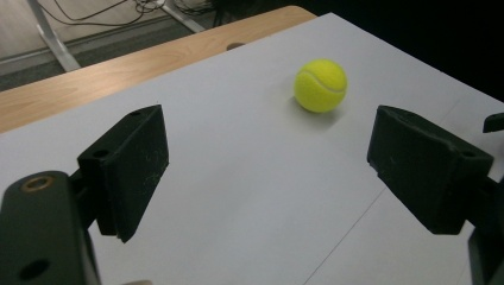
Side to side, the width of the tennis ball at (321, 77) is about 2.4 inches.
The tennis ball at (321, 77) has a depth from the camera of 11.8 inches.
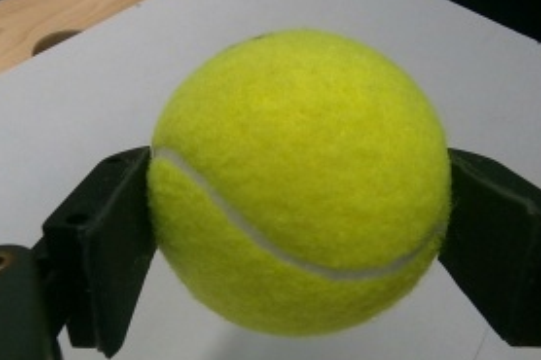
The tennis ball at (298, 174) has a depth from the camera of 3.1 inches.
